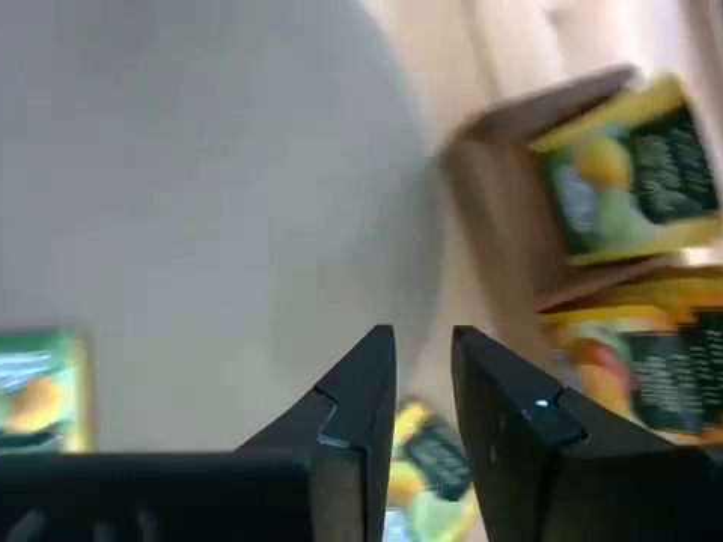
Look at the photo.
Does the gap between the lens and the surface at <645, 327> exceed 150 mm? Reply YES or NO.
YES

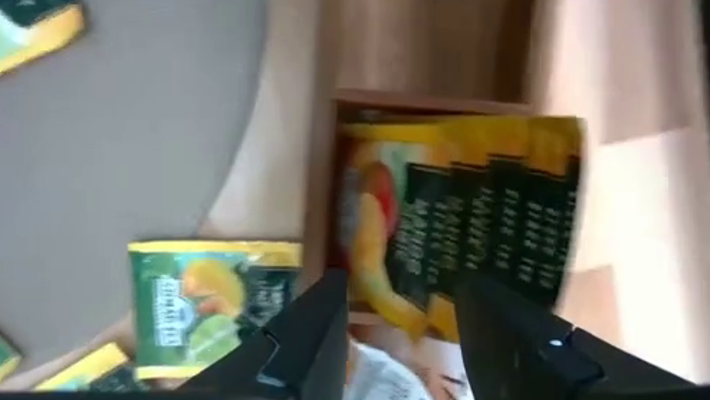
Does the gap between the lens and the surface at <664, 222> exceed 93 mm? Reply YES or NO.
YES

